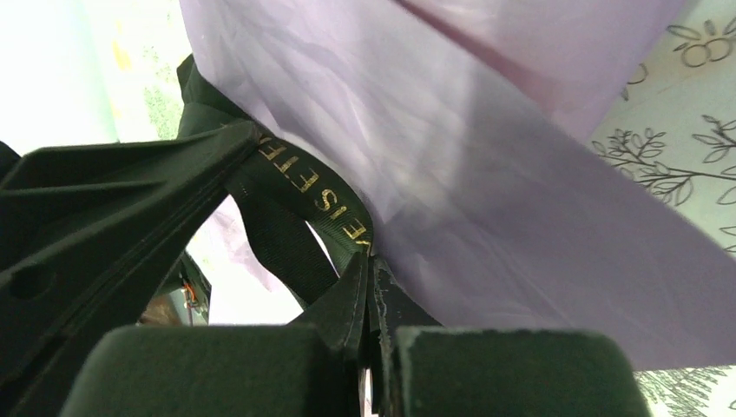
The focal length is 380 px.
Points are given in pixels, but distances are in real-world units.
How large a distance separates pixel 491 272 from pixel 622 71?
0.072m

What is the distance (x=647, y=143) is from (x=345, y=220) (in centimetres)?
9.7

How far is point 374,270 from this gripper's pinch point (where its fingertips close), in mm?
30

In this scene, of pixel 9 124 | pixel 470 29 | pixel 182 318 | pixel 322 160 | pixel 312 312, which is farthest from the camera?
pixel 182 318

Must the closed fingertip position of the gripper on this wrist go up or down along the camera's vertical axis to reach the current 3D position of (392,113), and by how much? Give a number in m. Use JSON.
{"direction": "up", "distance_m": 0.052}

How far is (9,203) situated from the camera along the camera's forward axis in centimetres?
11.3

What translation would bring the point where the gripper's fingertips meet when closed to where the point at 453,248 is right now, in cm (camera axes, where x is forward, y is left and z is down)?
(-1.4, -3.0, -0.6)

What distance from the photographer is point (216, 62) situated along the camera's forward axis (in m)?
0.155

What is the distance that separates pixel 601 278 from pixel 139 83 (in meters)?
0.512

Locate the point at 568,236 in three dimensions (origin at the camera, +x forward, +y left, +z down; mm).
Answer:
(116, -61, 7)

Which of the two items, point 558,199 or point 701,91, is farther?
point 558,199

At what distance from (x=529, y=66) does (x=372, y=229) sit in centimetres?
7.5

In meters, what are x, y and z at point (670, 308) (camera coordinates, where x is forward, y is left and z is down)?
(0.108, -0.087, 0.028)

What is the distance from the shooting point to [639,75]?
0.099 m

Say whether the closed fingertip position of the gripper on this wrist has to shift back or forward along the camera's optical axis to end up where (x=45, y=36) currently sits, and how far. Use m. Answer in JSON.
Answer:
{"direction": "forward", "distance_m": 0.396}

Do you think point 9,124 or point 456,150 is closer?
point 456,150

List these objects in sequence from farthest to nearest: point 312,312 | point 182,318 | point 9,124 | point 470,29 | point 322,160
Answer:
point 182,318
point 9,124
point 322,160
point 470,29
point 312,312

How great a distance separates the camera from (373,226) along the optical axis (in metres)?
0.145

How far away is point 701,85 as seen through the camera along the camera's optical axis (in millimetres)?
91

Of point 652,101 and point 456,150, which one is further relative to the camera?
point 456,150

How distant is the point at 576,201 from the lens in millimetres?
112

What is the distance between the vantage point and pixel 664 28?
0.092 metres

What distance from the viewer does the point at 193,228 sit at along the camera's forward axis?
12.9 centimetres

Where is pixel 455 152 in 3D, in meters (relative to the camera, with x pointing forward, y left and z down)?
(0.124, -0.028, -0.020)

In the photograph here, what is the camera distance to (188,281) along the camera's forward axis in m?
0.559

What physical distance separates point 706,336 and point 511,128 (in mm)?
81

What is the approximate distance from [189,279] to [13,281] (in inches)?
19.94
